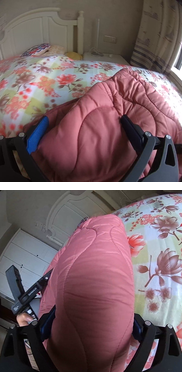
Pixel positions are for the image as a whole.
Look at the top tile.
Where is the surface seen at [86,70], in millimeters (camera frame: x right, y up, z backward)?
(-20, 95, -386)

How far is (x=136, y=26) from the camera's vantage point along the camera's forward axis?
2.629 feet

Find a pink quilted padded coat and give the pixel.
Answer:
(112, 112)

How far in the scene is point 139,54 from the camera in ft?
2.613

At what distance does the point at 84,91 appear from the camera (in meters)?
0.282

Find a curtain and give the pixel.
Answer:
(159, 35)

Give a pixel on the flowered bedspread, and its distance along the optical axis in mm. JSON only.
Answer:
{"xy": [28, 86], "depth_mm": 224}

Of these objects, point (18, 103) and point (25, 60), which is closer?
point (18, 103)

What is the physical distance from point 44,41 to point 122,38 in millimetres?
1023

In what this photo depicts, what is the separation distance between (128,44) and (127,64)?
14.76 inches

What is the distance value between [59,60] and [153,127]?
444mm

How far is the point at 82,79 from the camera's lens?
332 millimetres

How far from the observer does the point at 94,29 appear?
34.00 inches

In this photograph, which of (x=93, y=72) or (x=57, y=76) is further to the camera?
(x=93, y=72)

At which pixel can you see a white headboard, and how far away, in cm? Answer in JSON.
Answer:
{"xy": [40, 28], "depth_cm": 73.3}

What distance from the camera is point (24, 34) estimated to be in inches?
28.62

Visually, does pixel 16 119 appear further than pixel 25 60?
No

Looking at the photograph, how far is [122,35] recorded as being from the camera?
0.917 m

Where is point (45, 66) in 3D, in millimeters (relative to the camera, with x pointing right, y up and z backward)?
(-195, 110, -331)

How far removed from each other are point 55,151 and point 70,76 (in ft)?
0.984

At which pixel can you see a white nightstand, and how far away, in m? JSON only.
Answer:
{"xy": [104, 57], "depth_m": 0.940}

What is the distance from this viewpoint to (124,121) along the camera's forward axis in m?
0.103
